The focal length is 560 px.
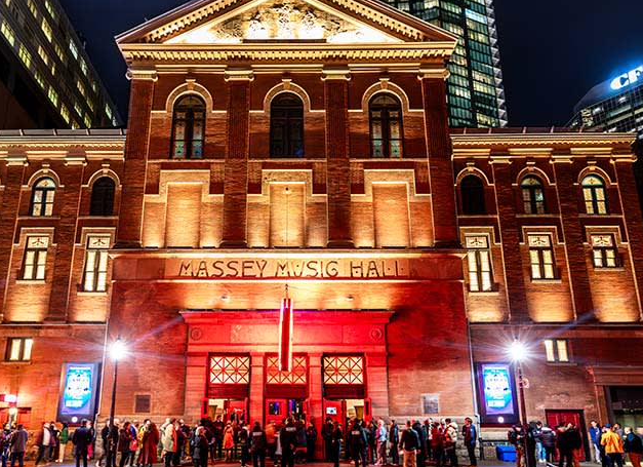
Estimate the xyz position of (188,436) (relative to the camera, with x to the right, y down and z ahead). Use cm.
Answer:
(-596, 908, 2421)

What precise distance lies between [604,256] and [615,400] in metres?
7.99

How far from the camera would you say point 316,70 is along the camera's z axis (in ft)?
104

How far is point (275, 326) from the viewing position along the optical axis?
87.5ft

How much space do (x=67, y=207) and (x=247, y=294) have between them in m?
12.9

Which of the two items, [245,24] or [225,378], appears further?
[245,24]

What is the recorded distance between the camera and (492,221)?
32.9 m

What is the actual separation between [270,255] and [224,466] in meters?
10.2

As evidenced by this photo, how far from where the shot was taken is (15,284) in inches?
1195

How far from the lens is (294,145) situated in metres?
31.0

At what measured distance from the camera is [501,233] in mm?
32612

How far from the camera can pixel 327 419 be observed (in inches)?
963

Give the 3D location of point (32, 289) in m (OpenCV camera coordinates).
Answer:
(-16.33, 3.18, 30.34)

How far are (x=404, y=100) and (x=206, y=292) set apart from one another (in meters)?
15.4

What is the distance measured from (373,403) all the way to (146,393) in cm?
1079

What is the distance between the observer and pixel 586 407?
29.7m

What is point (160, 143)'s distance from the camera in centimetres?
3014

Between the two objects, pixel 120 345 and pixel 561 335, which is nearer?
pixel 120 345

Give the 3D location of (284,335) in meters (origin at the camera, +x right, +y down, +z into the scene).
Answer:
(-1.70, 4.63, 25.13)

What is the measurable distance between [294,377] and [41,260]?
16.4 meters
